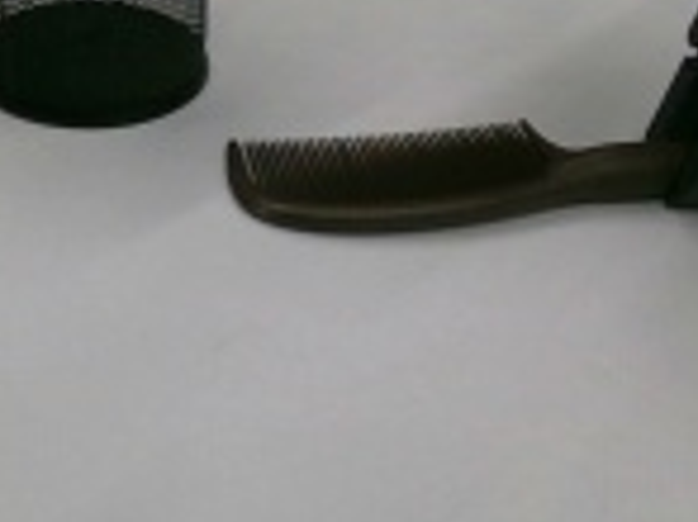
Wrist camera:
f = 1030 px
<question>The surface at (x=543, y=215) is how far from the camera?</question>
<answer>33.4 centimetres or so.</answer>
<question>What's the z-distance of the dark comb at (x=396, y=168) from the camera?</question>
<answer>I'd say 33.1 centimetres.</answer>
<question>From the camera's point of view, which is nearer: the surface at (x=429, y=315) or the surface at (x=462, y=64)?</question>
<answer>The surface at (x=429, y=315) is nearer the lens.</answer>
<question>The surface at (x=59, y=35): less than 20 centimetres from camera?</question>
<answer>no</answer>
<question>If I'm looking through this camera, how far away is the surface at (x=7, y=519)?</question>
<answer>Around 22.3 centimetres.</answer>
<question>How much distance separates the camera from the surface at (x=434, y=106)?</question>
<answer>Around 38.0 centimetres.</answer>
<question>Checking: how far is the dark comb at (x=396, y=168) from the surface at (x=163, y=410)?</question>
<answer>Approximately 12.0 centimetres.</answer>
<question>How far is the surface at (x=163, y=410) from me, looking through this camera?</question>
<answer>The depth is 25.1 centimetres.</answer>
